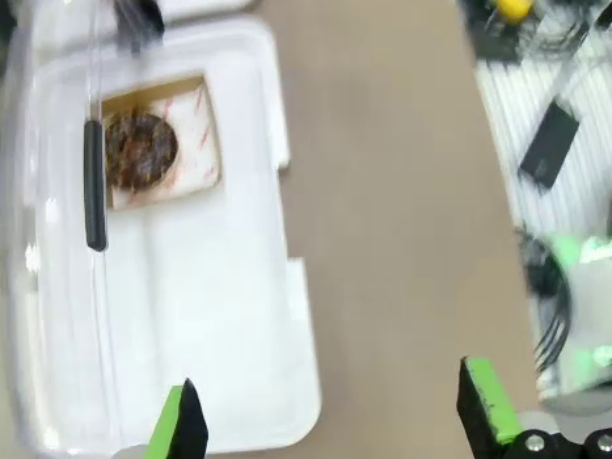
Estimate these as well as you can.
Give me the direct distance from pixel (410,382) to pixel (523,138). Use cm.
43.2 centimetres.
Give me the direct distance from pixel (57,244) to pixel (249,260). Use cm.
22.0 centimetres.
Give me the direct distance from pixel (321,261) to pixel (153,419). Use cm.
24.2 centimetres.
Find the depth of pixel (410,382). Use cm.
47.2 centimetres.
